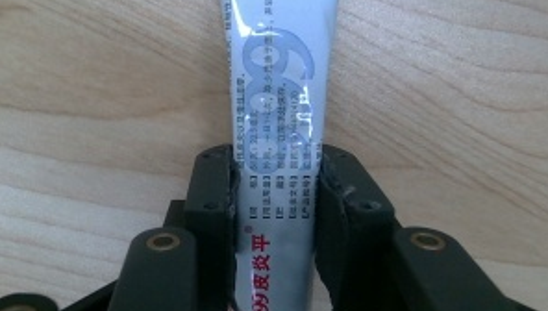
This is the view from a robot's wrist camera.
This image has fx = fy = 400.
Relative to the camera, is the white tube at pixel (274, 110) nearer than the surface at (537, 219)? Answer in JSON. Answer: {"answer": true}
Which of these is closer to the viewer: the surface at (234, 26) or the surface at (150, 176)? Answer in JSON. Answer: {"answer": "surface at (234, 26)"}
Length of the straight line joining the surface at (537, 219) and the white tube at pixel (274, 110)? Report lengths in cm. Answer in JSON. Answer: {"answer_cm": 8.9}
